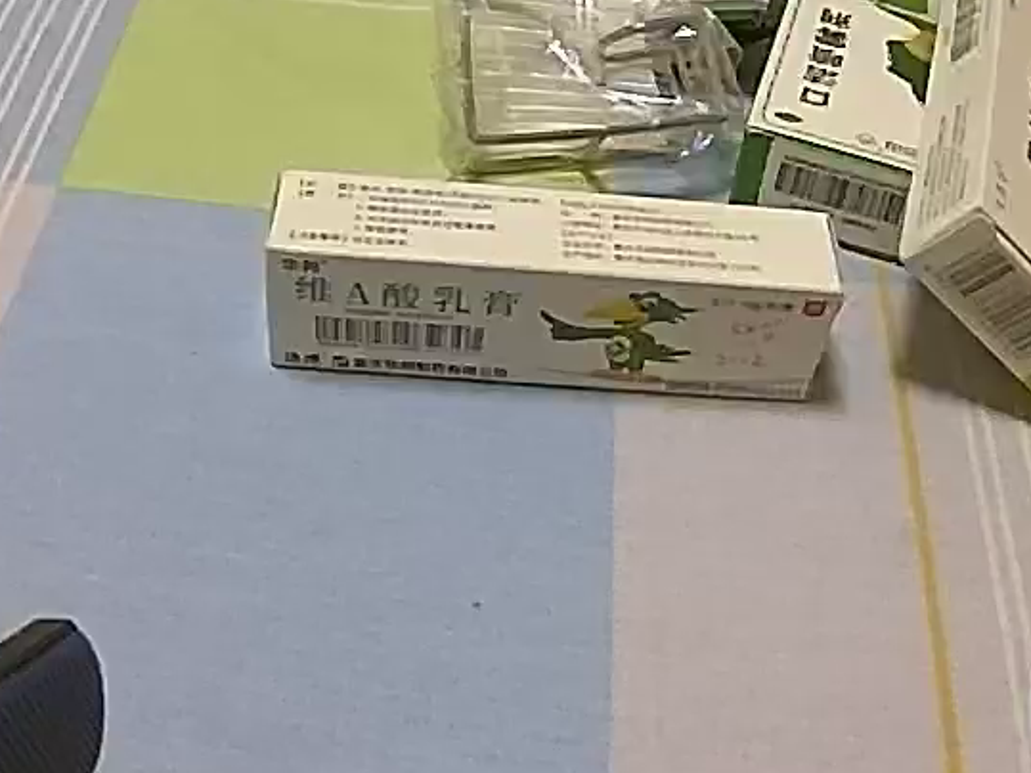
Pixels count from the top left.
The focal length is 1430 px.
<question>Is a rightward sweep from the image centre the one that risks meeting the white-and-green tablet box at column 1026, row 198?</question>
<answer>Yes</answer>
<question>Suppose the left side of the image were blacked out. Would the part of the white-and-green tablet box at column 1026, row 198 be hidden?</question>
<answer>No</answer>
